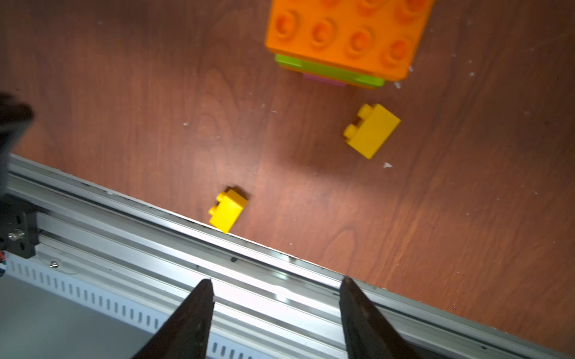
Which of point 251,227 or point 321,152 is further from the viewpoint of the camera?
point 251,227

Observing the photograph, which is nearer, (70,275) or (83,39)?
(83,39)

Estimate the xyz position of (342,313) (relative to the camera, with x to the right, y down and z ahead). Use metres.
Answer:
(0.030, 0.059, 0.094)

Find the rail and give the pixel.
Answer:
[156,248]

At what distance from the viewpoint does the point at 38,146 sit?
0.206 meters

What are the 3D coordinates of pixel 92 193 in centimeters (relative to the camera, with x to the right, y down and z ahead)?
(-19.7, 1.7, 21.4)

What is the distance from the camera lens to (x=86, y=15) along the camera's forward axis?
0.552ft

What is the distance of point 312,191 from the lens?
0.177 metres

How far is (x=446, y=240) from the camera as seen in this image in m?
0.171

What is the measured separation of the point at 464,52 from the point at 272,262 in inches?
8.61

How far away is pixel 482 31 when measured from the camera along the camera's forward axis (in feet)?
0.434

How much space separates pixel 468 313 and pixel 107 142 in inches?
14.60

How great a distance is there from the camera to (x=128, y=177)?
7.93 inches

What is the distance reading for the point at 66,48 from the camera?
0.582 ft

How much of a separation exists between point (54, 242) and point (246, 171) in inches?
9.86

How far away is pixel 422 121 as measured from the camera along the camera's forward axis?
5.96 inches

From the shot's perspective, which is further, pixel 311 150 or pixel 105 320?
pixel 105 320

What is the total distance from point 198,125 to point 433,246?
22.7 cm

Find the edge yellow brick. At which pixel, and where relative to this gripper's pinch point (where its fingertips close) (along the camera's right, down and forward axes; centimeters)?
(228,211), offset (-4.4, -2.2, 8.4)
